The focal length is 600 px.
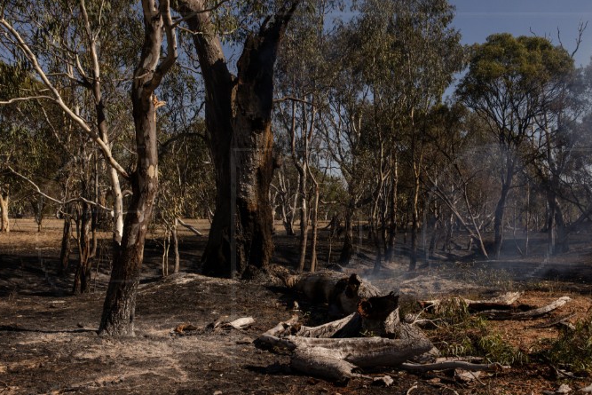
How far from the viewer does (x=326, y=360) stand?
5.19 meters

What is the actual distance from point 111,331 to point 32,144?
825 centimetres

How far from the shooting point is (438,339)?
6672 mm

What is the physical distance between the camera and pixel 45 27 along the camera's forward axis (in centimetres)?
995

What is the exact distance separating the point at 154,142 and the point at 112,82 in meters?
6.04

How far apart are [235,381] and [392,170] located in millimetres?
19162

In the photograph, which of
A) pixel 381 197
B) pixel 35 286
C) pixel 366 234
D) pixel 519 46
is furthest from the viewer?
pixel 366 234

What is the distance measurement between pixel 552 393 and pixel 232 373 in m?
2.67

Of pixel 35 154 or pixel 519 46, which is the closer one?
pixel 35 154

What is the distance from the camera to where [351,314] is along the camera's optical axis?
281 inches

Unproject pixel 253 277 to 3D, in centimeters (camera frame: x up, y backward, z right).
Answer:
(-153, -1154, -81)

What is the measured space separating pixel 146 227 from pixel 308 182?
23745mm

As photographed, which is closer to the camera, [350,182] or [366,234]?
[350,182]

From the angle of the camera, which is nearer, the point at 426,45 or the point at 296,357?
the point at 296,357

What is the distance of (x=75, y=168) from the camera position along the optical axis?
13392 millimetres

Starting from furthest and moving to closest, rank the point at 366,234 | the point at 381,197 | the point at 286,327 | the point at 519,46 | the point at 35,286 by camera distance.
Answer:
the point at 366,234
the point at 381,197
the point at 519,46
the point at 35,286
the point at 286,327

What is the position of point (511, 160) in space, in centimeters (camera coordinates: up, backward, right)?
(142, -2264, 822)

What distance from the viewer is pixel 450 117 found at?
80.6 ft

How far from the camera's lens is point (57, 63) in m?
13.2

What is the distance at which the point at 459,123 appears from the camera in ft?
83.7

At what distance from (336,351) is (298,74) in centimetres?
1546

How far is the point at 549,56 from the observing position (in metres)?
21.7

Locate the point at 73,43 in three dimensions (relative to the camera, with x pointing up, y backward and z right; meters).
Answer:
(2.97, -11.67, -4.28)
